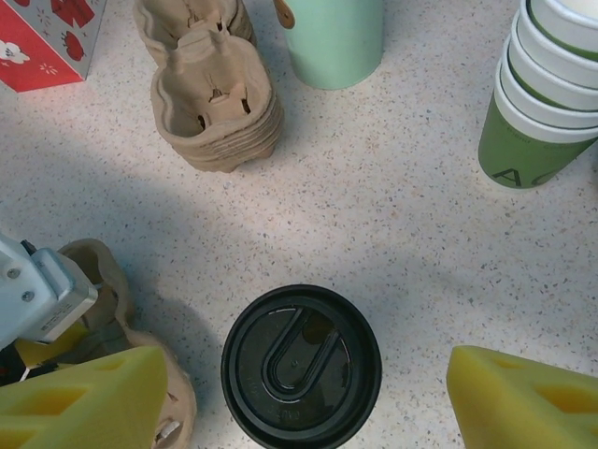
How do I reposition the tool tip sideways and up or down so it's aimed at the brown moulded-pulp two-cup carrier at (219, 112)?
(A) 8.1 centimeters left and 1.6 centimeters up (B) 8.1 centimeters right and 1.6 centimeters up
A
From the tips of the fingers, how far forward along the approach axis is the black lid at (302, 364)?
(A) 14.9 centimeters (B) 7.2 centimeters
B
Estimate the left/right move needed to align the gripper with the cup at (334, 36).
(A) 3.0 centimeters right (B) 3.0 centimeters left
A
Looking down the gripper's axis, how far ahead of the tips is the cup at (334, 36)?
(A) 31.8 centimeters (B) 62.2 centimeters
A
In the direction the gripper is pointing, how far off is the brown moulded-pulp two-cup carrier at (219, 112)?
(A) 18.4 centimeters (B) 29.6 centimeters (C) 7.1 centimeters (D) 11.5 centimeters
B
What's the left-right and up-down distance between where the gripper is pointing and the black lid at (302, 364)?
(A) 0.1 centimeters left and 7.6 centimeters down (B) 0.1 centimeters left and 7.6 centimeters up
A
